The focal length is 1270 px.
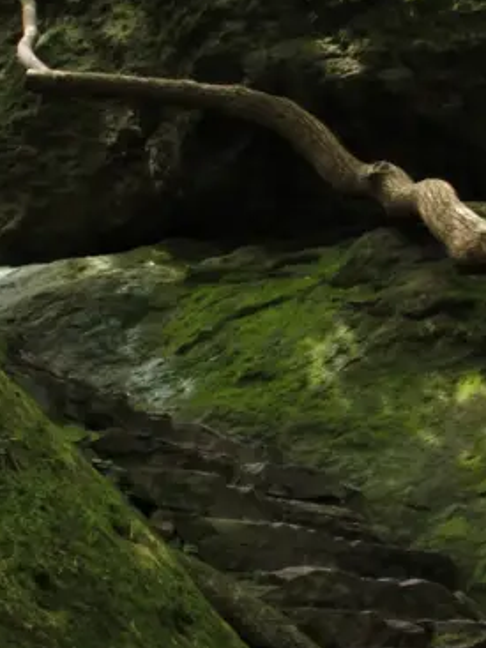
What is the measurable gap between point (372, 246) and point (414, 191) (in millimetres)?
734

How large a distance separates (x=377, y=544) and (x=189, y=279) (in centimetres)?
450

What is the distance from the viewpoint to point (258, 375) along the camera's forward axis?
29.3ft

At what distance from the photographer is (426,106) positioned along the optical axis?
992 cm

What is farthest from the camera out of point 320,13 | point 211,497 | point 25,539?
point 320,13

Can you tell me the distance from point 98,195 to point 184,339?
8.32 ft

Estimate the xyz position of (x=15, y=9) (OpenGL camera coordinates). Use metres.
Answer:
(-2.39, 3.30, -13.44)

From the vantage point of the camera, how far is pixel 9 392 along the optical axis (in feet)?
11.6

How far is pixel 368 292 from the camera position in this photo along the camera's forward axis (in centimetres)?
912

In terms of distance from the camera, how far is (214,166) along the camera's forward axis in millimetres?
10757

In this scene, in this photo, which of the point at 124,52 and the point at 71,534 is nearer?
the point at 71,534

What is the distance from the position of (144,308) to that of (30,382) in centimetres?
302

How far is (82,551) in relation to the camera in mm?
3112

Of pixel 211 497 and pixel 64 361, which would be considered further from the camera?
pixel 64 361

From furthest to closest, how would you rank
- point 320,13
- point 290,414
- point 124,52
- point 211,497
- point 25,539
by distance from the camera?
point 124,52
point 320,13
point 290,414
point 211,497
point 25,539

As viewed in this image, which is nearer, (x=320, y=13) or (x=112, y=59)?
(x=320, y=13)

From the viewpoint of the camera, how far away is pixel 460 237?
7898 mm

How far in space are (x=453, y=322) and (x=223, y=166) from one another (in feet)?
10.0

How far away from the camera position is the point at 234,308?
9.76 meters

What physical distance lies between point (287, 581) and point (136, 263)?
596 centimetres

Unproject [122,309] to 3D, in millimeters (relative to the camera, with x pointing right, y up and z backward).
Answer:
(-971, 113, -10285)

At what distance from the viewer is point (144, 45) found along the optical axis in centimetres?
1196

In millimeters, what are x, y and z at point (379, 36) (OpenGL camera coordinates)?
(1070, 2262, -10005)
